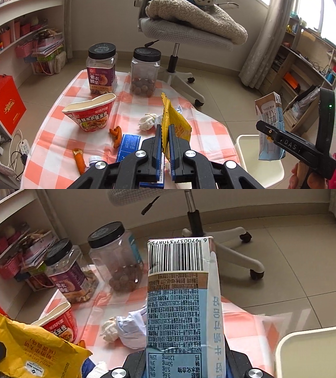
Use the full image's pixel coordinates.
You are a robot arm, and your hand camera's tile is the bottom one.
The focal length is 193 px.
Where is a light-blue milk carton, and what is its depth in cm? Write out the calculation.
Pixel: (184, 346)
Edge pixels: (145, 355), (225, 353)
Apparent size = √((225 − 145)² + (355 − 353)²) = 80 px
True size ≈ 3.6 cm
Depth = focal length × true size ÷ apparent size = 193 × 3.6 ÷ 80 = 8.7 cm
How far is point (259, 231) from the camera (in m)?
1.06
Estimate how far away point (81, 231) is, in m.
1.26
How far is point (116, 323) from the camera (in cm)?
32.1
